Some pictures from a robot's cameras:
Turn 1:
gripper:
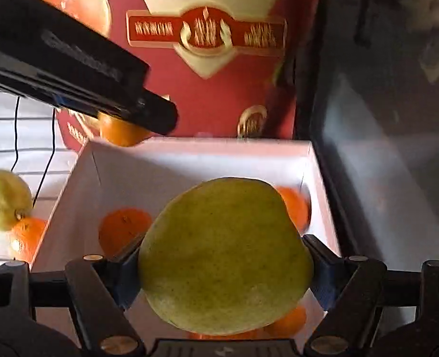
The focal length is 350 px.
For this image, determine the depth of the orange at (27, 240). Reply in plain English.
The orange at (27, 240) sits about 259 mm away.
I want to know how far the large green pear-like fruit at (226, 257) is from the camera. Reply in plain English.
Close to 101 mm.
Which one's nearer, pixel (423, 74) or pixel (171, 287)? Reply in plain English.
Pixel (171, 287) sits closer.
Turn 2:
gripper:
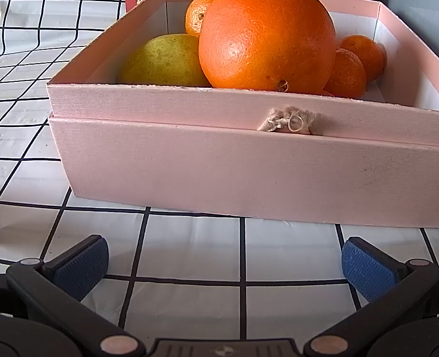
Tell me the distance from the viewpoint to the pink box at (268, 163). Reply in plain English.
That's 149 mm.
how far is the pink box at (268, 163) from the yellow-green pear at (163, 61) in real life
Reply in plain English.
84 mm
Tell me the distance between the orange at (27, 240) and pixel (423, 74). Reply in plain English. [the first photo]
Just about 330 mm.
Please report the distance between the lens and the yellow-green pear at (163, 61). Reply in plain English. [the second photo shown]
It's roughly 184 mm from the lens.
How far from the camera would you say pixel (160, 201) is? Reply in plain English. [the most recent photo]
That's 175 mm.
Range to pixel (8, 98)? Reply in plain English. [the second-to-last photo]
The depth is 362 mm.
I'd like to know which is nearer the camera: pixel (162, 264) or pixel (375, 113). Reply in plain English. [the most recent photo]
Pixel (375, 113).
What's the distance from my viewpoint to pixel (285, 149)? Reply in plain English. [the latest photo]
Somewhere near 143 mm.
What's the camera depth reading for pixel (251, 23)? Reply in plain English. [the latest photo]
Approximately 147 mm.
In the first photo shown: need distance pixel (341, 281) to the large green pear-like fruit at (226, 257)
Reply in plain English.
Close to 34 mm.
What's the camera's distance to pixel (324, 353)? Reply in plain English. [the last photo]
Depth: 57 mm.
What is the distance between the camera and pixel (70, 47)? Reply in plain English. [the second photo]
Estimated at 354 mm.
